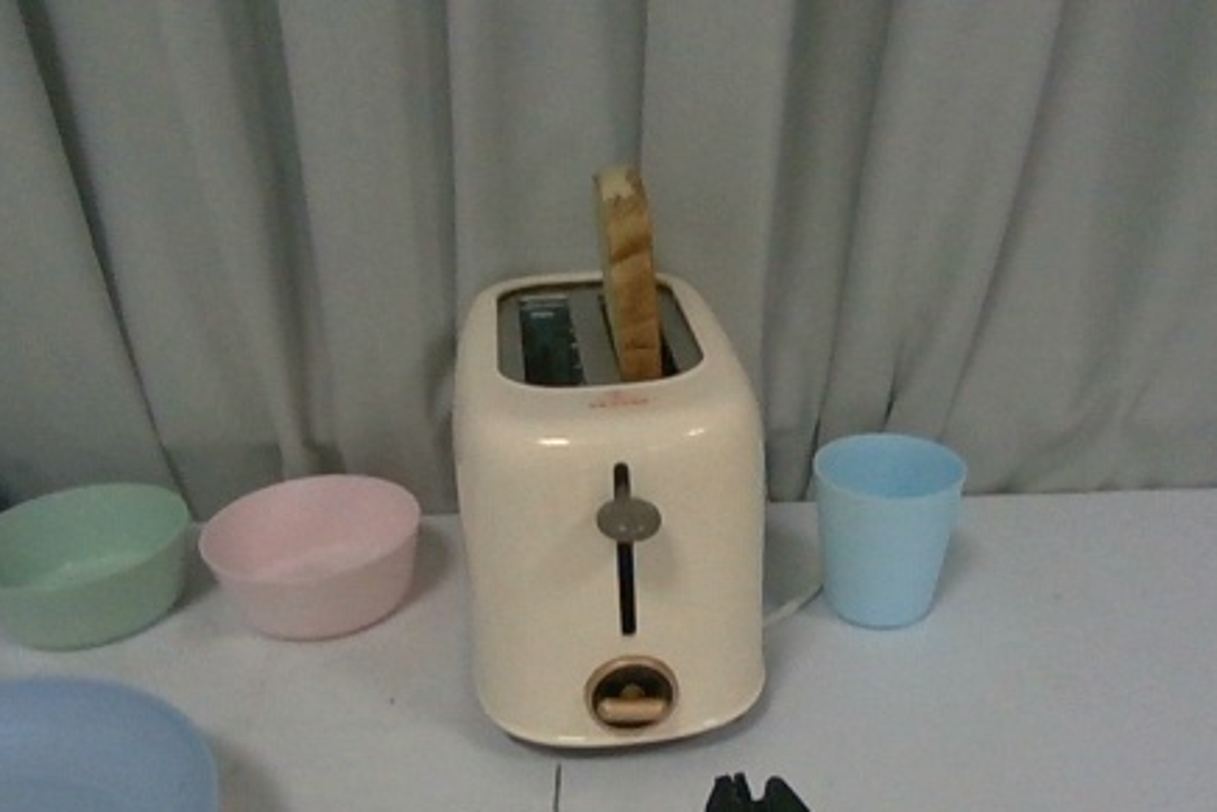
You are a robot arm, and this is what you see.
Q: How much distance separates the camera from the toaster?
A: 16 inches
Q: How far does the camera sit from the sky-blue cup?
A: 21 inches
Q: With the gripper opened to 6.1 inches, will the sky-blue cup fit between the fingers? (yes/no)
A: Yes
